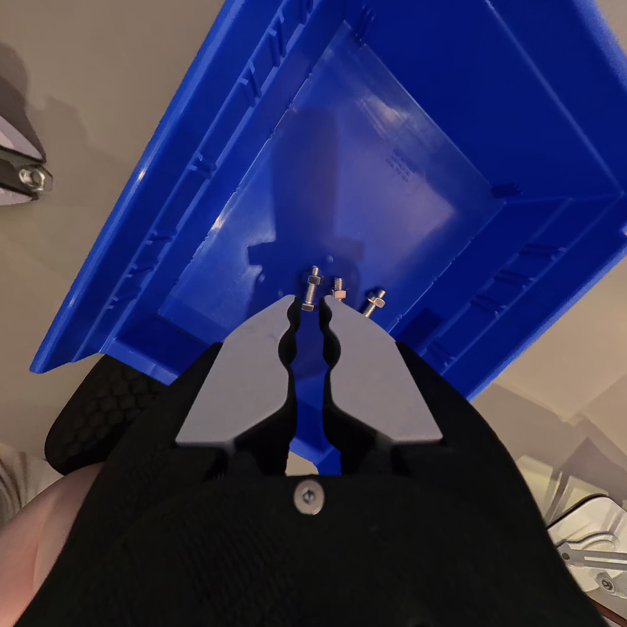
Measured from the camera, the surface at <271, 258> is 22.5 centimeters away.
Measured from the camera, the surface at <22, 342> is 23.3 centimeters away.
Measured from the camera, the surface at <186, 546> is 4.4 centimeters away.
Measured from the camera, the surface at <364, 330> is 10.2 centimeters away.
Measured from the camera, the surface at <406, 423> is 6.8 centimeters away.
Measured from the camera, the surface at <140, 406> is 24.3 centimeters away.
